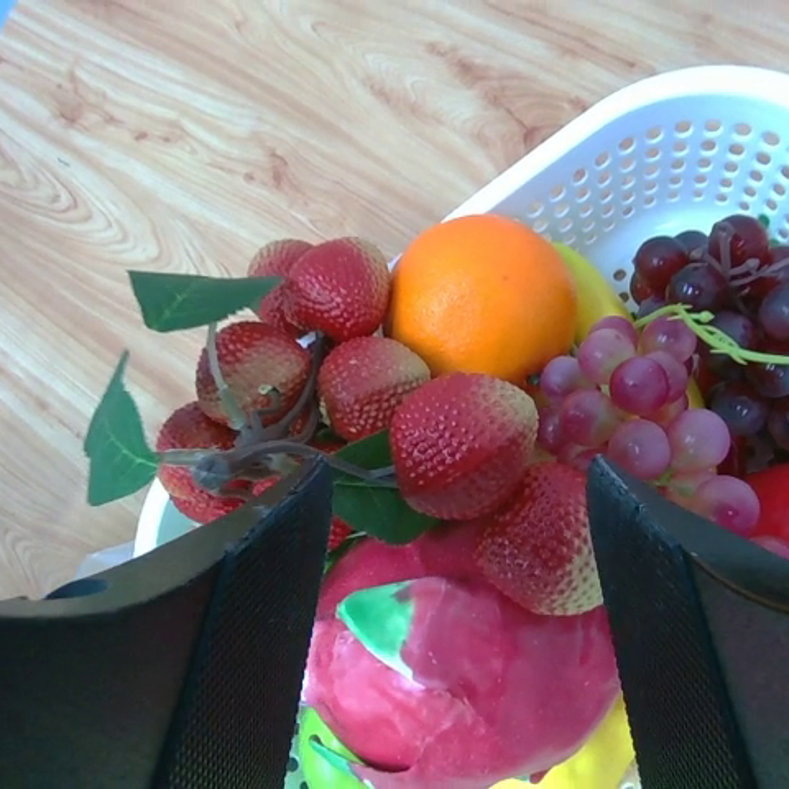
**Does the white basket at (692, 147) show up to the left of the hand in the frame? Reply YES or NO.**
NO

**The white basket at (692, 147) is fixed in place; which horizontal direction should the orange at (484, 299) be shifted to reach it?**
right

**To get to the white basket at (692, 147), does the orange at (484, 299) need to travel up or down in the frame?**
up

